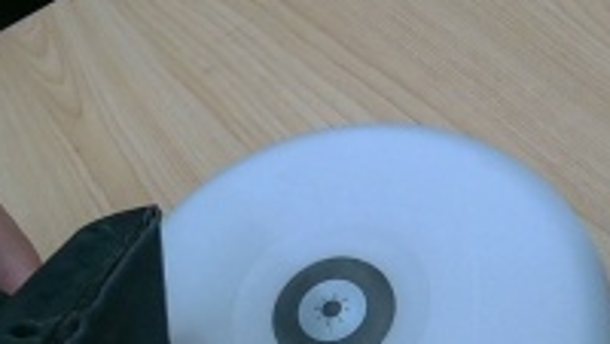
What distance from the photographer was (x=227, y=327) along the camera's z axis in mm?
93

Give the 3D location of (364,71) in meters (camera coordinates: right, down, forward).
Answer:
(0.030, -0.049, 0.327)

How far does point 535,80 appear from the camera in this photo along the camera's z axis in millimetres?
290

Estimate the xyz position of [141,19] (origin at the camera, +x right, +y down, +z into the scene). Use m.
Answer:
(-0.100, -0.094, 0.420)

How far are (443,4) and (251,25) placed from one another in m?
0.11

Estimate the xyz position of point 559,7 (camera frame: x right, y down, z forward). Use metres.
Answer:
(0.123, -0.079, 0.317)

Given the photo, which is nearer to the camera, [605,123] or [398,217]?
[398,217]

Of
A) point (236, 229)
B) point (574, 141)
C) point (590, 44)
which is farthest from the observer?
point (590, 44)

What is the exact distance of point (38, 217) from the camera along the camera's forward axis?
32.4 centimetres

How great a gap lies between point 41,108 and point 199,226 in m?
0.30

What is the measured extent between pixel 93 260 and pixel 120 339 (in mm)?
11

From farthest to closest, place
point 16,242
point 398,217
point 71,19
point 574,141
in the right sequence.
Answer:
1. point 71,19
2. point 574,141
3. point 16,242
4. point 398,217

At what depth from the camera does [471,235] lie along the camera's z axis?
0.09 m

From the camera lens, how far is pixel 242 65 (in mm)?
358

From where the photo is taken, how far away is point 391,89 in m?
0.31

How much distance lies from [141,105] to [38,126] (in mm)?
63

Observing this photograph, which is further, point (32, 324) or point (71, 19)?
point (71, 19)

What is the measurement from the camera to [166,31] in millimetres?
403

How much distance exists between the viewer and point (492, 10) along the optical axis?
0.33 m

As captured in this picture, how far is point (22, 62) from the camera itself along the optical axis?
42.5 cm

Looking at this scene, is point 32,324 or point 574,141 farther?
point 574,141

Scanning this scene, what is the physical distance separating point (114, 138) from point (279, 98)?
0.09 meters

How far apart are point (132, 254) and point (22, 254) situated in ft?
0.28
